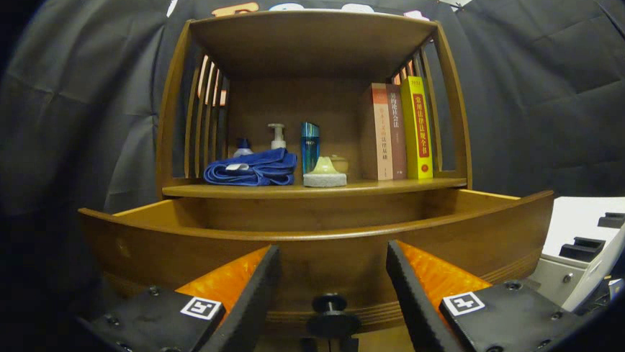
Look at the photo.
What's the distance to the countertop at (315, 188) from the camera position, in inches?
15.4 in.
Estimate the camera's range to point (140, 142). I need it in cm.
89.7 cm.
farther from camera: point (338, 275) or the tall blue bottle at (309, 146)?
The tall blue bottle at (309, 146).
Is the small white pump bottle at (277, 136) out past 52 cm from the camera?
Yep.
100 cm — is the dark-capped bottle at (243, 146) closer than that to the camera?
Yep.
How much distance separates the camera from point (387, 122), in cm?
55.3 cm.
